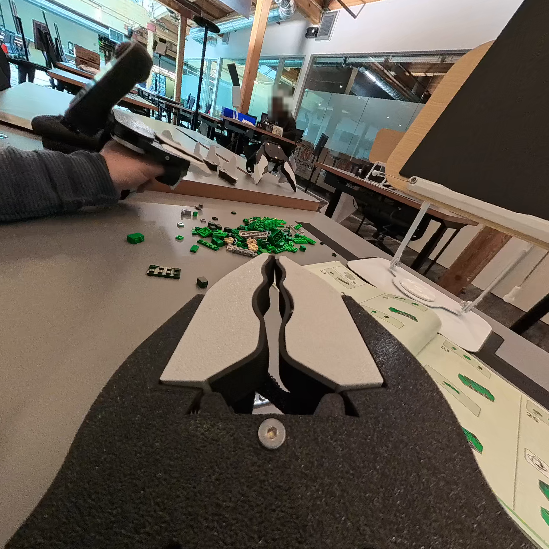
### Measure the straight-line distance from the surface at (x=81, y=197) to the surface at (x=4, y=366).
0.220 m

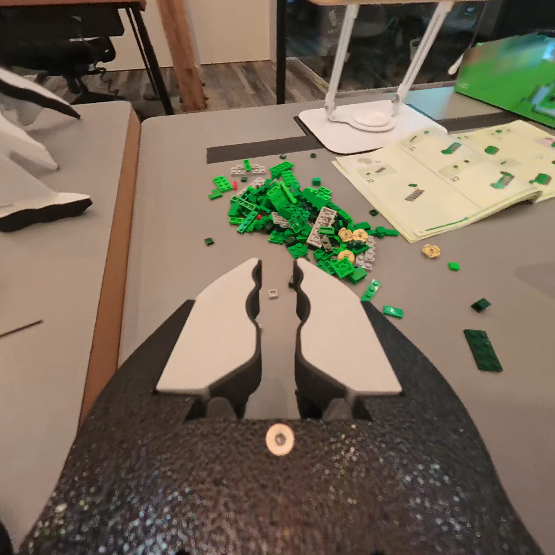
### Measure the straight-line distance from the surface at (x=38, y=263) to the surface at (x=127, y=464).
0.233 m

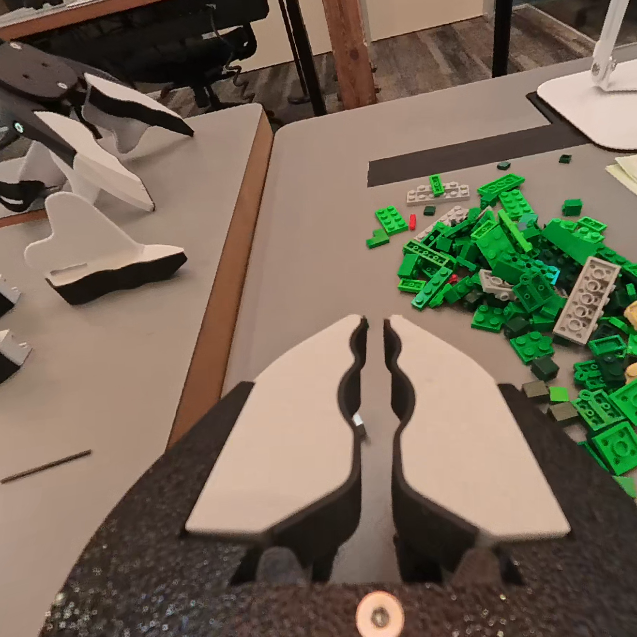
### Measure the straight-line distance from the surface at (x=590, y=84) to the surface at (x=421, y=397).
0.441 m

